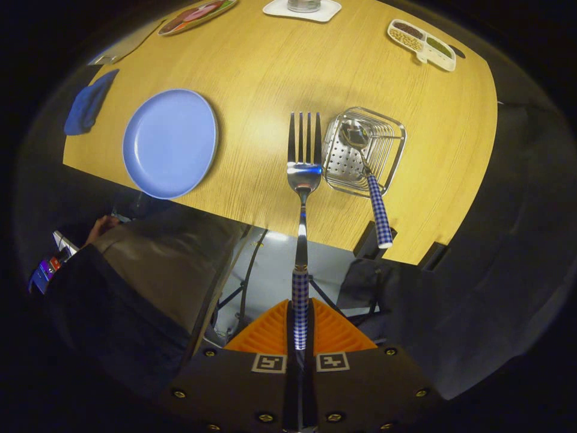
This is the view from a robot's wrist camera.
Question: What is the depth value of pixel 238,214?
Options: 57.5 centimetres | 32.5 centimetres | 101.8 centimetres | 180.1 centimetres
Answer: 32.5 centimetres

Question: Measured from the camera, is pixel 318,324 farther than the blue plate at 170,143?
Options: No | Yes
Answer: No

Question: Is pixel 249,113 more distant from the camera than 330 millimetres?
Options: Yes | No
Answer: No

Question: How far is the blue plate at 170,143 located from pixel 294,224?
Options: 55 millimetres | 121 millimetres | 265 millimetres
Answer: 265 millimetres

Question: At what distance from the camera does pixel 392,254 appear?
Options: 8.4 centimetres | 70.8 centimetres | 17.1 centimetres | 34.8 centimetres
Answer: 34.8 centimetres

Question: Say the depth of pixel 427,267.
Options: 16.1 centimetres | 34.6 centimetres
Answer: 34.6 centimetres

